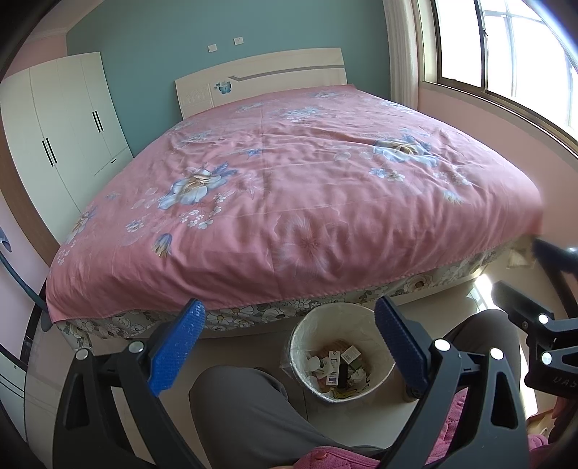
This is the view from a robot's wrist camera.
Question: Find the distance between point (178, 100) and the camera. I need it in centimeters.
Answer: That's 179.3 cm.

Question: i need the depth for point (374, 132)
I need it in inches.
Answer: Depth: 26.8 in.

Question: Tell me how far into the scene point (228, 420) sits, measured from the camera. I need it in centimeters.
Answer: The camera is 21.2 cm from point (228, 420).

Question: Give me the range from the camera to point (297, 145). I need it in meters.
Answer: Estimated at 0.662 m.

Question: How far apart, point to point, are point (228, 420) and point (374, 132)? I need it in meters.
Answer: They're about 0.865 m apart.

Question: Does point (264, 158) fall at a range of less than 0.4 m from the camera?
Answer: No.

